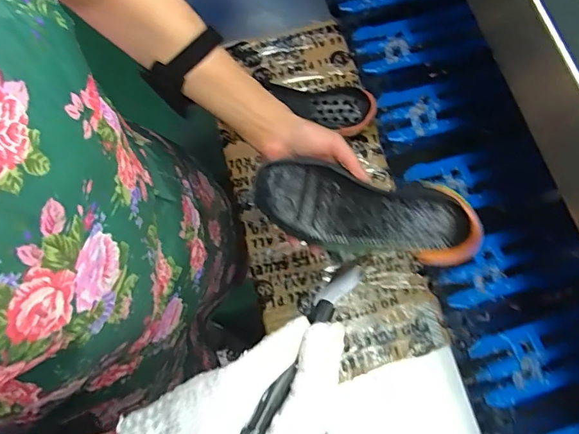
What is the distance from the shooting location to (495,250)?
2.250 ft

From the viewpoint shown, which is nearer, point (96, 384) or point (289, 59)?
point (96, 384)

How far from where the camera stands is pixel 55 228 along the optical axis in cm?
23.2

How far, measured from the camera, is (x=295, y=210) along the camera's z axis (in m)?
0.510

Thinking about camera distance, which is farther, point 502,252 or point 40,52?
point 502,252

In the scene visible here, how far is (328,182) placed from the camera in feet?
1.653

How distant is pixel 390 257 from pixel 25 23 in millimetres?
529

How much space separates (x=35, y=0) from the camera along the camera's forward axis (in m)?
0.231

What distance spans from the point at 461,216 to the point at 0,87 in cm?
42.1

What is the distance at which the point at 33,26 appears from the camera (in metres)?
0.225

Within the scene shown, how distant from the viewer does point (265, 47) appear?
2.529 feet

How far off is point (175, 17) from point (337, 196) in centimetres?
24.7

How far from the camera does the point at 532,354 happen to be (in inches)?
25.03

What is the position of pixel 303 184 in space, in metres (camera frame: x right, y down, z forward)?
(0.017, -0.037, 0.509)

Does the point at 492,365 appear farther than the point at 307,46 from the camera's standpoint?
No

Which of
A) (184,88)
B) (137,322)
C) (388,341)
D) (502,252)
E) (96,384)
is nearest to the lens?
(137,322)

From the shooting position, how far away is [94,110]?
10.25 inches

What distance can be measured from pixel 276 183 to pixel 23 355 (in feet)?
0.986

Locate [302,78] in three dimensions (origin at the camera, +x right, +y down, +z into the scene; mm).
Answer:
(22, -232, 751)

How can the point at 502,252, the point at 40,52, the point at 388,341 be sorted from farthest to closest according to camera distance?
the point at 502,252 → the point at 388,341 → the point at 40,52

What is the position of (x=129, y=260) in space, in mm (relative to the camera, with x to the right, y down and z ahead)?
(-101, 28, 300)

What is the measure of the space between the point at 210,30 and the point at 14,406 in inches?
13.96

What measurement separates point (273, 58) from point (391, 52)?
0.213 m
